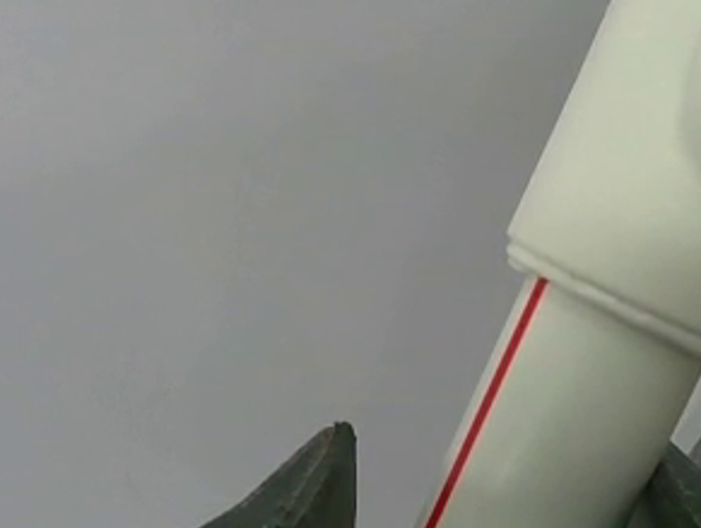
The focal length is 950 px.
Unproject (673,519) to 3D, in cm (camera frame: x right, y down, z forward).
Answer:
(3.7, 2.9, 10.2)

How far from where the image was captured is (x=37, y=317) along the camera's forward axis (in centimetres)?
42.3

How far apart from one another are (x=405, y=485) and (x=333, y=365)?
0.100m

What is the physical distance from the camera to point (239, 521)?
0.107 metres

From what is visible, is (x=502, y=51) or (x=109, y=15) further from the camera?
(x=502, y=51)

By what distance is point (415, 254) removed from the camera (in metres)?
0.468

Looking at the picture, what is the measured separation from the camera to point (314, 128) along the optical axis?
0.425m

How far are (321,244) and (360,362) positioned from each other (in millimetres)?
71

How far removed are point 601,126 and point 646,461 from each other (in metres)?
0.041

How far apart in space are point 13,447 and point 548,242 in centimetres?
39.0

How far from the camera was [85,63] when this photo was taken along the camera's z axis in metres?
0.386

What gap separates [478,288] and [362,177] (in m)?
0.092

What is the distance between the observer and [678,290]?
10.0 cm

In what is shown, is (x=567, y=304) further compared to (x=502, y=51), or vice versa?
(x=502, y=51)

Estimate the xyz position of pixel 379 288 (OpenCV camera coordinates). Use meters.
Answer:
(0.015, 0.012, 0.470)

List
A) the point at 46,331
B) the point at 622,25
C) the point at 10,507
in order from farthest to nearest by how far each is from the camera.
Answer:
the point at 10,507 → the point at 46,331 → the point at 622,25

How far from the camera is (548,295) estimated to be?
0.359 feet

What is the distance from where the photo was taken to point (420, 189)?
17.83 inches

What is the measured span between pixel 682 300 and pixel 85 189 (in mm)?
340

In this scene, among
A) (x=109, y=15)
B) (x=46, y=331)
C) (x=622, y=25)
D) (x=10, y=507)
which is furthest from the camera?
(x=10, y=507)

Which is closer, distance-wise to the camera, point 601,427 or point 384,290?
point 601,427

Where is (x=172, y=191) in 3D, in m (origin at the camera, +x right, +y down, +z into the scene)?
(-0.073, -0.030, 0.418)

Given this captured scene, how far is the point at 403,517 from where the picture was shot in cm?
54.4
